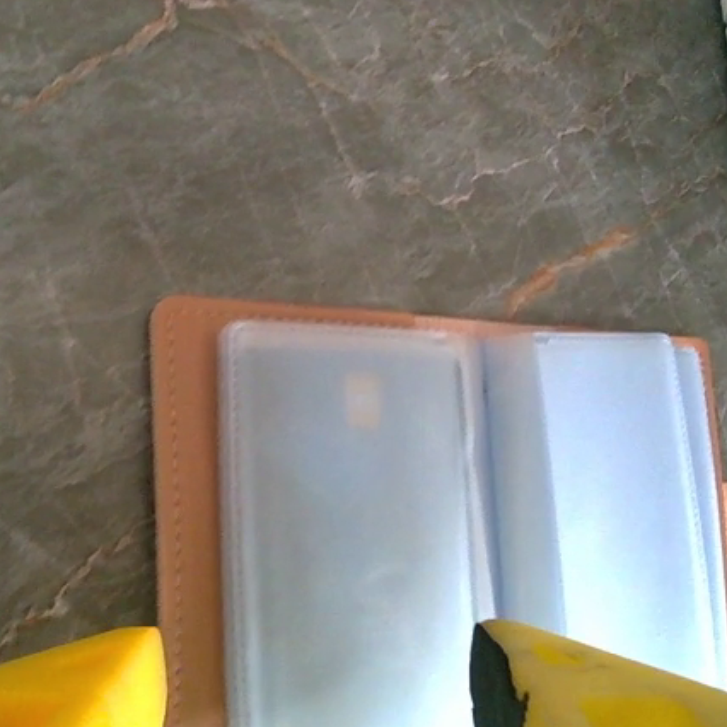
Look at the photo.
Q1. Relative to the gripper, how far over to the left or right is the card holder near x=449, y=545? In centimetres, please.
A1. 2.9 centimetres to the right.

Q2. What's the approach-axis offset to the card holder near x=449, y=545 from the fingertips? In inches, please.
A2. About 1.8 inches along the axis.

